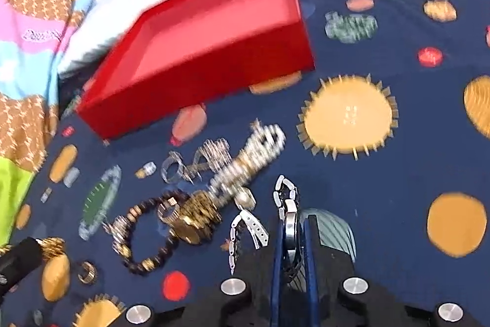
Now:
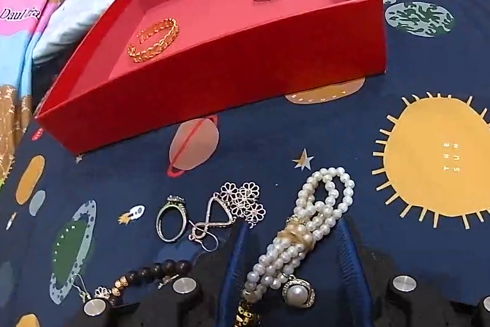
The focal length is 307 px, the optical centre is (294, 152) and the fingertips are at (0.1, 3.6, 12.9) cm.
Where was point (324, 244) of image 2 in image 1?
[263, 172]
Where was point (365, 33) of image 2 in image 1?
[297, 43]
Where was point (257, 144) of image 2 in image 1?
[228, 118]
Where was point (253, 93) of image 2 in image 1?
[227, 87]
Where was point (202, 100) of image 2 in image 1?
[193, 94]
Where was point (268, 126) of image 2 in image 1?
[235, 106]
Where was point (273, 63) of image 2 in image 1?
[238, 67]
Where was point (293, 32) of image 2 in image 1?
[250, 46]
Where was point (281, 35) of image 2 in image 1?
[242, 49]
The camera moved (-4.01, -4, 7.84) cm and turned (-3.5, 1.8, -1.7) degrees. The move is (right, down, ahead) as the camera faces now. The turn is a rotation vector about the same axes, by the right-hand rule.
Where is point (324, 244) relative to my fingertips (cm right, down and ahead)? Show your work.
Same point in image 1: (263, 172)
Lens distortion: small
Without the rotation = (263, 172) rotated by (3.5, -1.8, 1.7) degrees = (253, 152)
Shift in y = 152 - 244 = -92 px
Pixels from centre = 152 - 152 = 0 px
Depth = (focal length * move down - pixels from centre * move ahead) / shift = (307 * (-4) - 0 * 7.84) / (-92) = (-1228 - 0) / (-92) = -1228 / (-92) = 13.3 cm
Right of the camera = (x - centre x) * depth / focal length = (324 - 294) * 13.3 / 307 = 1.3 cm
Down from the camera = (y - centre y) * depth / focal length = (244 - 152) * 13.3 / 307 = 4.0 cm
Offset = (right, down, depth) - fingertips = (1.3, 4.0, 13.3) - (0.1, 3.6, 12.9) = (1.2, 0.4, 0.4) cm
Between the fingers? yes
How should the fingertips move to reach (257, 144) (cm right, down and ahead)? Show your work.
Same point in image 1: (228, 118)
Lens distortion: small
Without the rotation = (228, 118) rotated by (3.5, -1.8, 1.7) degrees = (219, 96)
Shift in y = 96 - 144 = -48 px
Pixels from centre = 96 - 152 = -56 px
Depth = (focal length * move down - pixels from centre * move ahead) / shift = (307 * (-4) - (-56) * 7.84) / (-48) = (-1228 - (-439.04)) / (-48) = -788.96 / (-48) = 16.4 cm
Right of the camera = (x - centre x) * depth / focal length = (257 - 294) * 16.4 / 307 = -2.0 cm
Down from the camera = (y - centre y) * depth / focal length = (144 - 152) * 16.4 / 307 = -0.4 cm
Offset = (right, down, depth) - fingertips = (-2.0, -0.4, 16.4) - (0.1, 3.6, 12.9) = (-2.1, -4.0, 3.5) cm
Between the fingers? no
